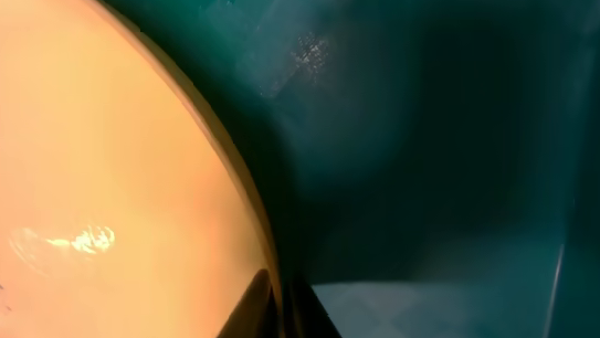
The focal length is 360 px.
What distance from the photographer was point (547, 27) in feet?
0.226

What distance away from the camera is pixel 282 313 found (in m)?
0.096

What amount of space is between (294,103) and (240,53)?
1.7cm

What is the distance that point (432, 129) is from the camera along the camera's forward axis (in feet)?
0.263

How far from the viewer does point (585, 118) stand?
2.88 inches

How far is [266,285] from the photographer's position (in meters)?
0.083

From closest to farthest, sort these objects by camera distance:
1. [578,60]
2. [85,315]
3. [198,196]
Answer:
[578,60], [198,196], [85,315]

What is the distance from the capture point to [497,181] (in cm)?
8.1

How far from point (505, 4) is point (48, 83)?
0.357ft

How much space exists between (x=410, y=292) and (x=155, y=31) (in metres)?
0.092

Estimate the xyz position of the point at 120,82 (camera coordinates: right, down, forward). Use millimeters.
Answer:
(-45, -22, 86)

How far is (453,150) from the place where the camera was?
81 millimetres

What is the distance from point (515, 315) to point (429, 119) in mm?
55

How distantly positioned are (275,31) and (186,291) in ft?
0.251

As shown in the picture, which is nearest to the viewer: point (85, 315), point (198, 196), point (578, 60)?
point (578, 60)

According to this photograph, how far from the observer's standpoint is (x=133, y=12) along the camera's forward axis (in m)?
0.082

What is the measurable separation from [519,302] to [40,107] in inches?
5.30

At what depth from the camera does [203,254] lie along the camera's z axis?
97 mm

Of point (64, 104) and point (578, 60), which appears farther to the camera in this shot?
point (64, 104)

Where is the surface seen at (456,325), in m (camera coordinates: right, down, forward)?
(0.041, 0.041, 0.097)

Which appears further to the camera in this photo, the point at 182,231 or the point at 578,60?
the point at 182,231

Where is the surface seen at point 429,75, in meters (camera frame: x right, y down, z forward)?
(0.027, -0.020, 0.076)
